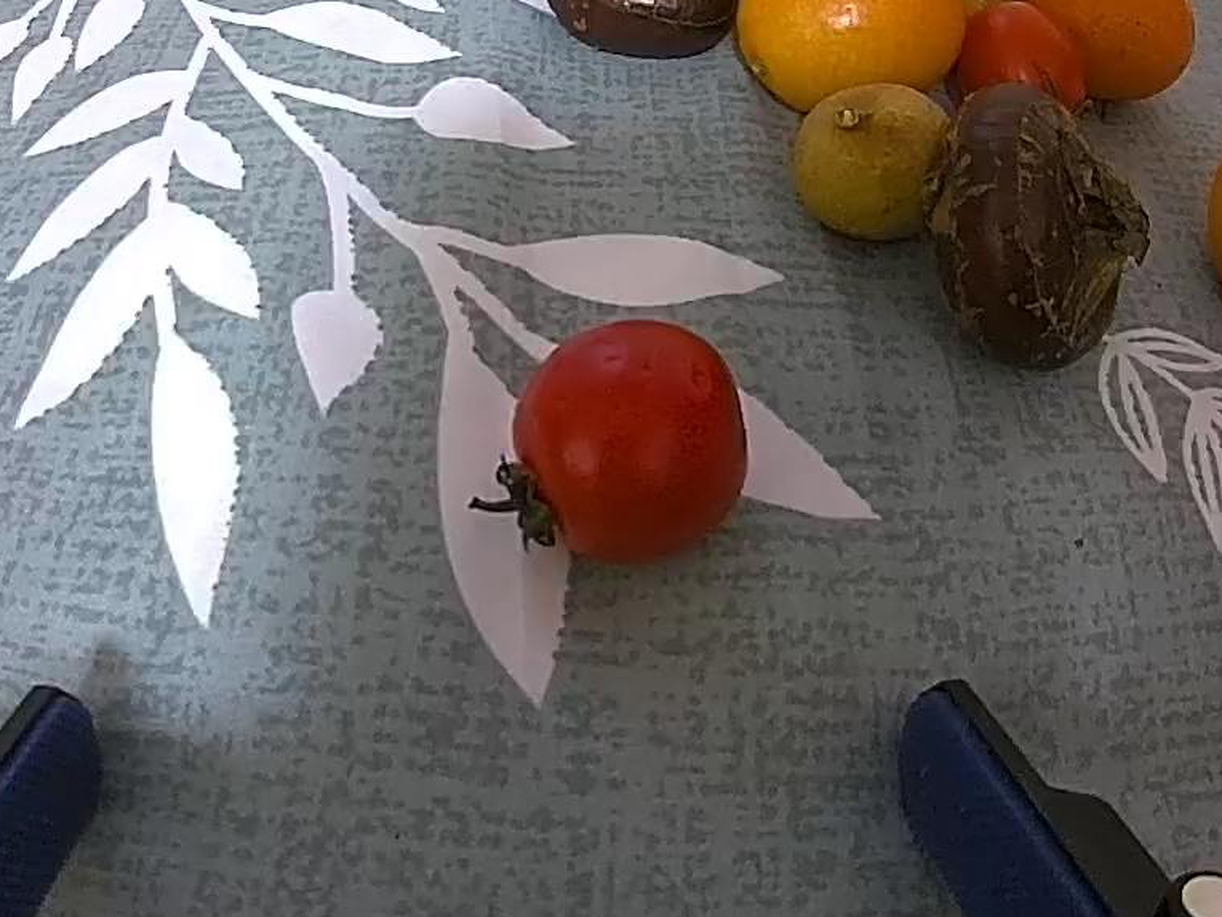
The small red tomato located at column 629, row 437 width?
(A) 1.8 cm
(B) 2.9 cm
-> B
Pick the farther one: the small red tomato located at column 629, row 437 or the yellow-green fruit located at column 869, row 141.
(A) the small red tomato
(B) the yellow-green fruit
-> B
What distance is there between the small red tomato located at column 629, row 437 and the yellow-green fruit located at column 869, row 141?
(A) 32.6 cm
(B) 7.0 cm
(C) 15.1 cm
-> B
